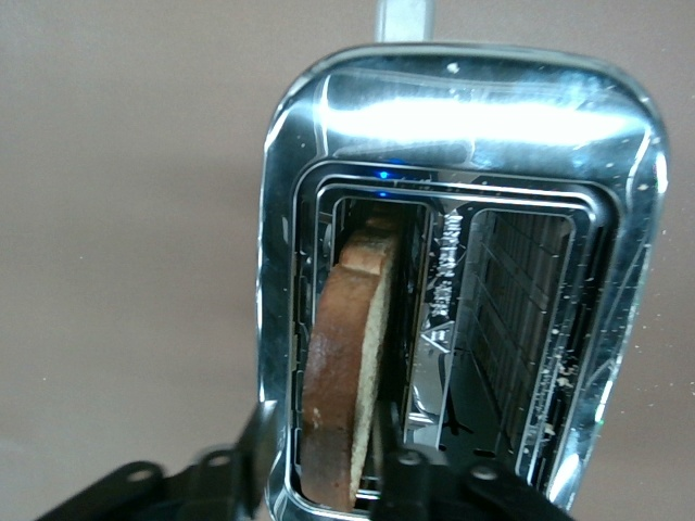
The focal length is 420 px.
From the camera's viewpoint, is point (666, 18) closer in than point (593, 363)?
no

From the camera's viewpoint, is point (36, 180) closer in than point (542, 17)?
no

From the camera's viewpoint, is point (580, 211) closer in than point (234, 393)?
yes

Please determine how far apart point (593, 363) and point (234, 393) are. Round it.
They're about 33 cm apart.

